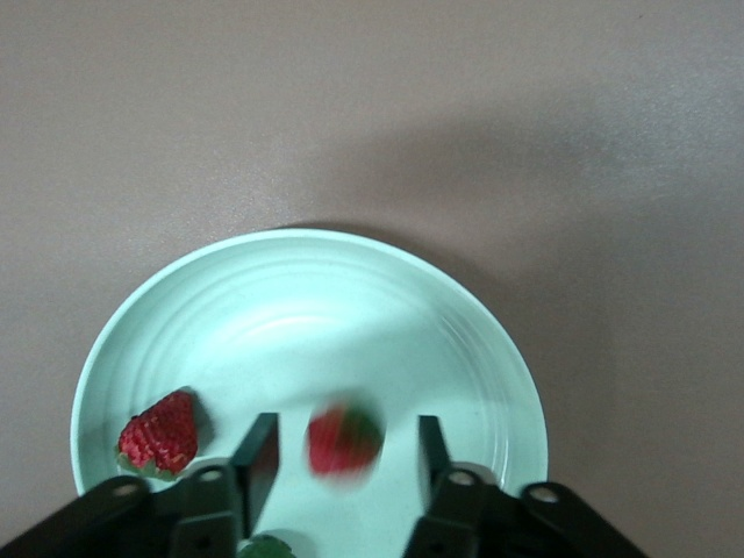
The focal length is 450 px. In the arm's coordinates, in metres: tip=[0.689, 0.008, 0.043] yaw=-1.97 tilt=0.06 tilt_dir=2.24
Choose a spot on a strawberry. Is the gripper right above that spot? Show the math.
Strawberry: pixel (156, 446)
Going straight down, the gripper lands at: (353, 421)
Error right in the image: about -0.080 m
Error up in the image: about -0.006 m
Image right, in the arm's axes = (cos(yaw), sin(yaw)) = (cos(-1.97), sin(-1.97)) = (-0.389, -0.921)
Image up, in the arm's axes = (-sin(yaw), cos(yaw)) = (0.921, -0.389)
Move = error right * image right + error up * image up = -0.080 * (-0.389, -0.921) + (-0.006) * (0.921, -0.389) = (0.026, 0.076) m
Target = tip + move = (0.689, 0.008) + (0.026, 0.076) = (0.715, 0.084) m
Distance to move = sqrt(0.026^2 + 0.076^2) = 0.080 m
Lined up (within 0.02 m)? 0.080 >= 0.02, so no
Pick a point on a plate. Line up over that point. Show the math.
Plate: pixel (283, 320)
Going straight down, the gripper lands at: (353, 421)
Error right in the image: about -0.030 m
Error up in the image: about 0.042 m
Image right, in the arm's axes = (cos(yaw), sin(yaw)) = (cos(-1.97), sin(-1.97)) = (-0.389, -0.921)
Image up, in the arm's axes = (-sin(yaw), cos(yaw)) = (0.921, -0.389)
Move = error right * image right + error up * image up = -0.030 * (-0.389, -0.921) + 0.042 * (0.921, -0.389) = (0.050, 0.011) m
Target = tip + move = (0.689, 0.008) + (0.050, 0.011) = (0.739, 0.019) m
Distance to move = sqrt(0.050^2 + 0.011^2) = 0.051 m
Already lined up (within 0.02 m)? 0.051 >= 0.02, so no
